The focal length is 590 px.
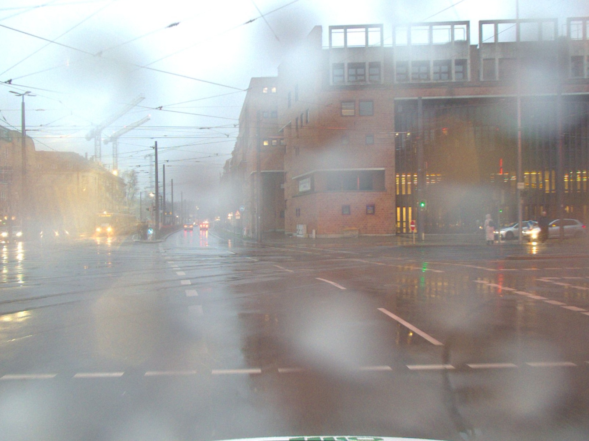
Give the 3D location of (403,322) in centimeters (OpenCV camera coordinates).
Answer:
(169, 151, 917)

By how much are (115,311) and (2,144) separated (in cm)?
1748

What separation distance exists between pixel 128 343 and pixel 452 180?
192ft

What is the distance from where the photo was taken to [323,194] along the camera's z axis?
5909 cm

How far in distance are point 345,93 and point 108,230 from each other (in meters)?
32.4

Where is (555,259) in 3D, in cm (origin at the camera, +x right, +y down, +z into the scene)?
(986, 142, 2227)

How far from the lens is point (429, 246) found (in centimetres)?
3378

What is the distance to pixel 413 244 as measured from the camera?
34.3 m

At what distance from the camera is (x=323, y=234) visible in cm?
5907

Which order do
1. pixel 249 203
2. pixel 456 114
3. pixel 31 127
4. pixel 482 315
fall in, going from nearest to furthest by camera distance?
1. pixel 482 315
2. pixel 31 127
3. pixel 456 114
4. pixel 249 203

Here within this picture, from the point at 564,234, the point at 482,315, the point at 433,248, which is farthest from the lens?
the point at 564,234

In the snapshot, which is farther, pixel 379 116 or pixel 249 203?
pixel 249 203

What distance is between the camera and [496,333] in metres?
8.28

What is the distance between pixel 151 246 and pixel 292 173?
27905 millimetres

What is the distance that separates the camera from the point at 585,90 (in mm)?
56861

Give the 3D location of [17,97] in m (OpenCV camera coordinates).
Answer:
(-11.38, -4.84, 24.61)

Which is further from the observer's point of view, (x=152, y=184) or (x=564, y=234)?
(x=152, y=184)

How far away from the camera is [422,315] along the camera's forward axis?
974cm

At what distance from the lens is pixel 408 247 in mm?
32819

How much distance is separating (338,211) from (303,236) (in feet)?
21.3

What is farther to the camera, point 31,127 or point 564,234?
point 564,234

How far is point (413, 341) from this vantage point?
7737 mm

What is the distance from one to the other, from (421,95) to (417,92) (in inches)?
20.2
